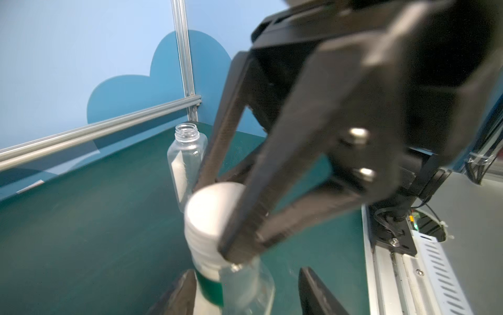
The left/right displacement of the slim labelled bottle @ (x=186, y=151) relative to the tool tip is 0.099 m to the left.
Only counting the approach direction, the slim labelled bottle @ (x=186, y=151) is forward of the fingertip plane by 0.203 m.
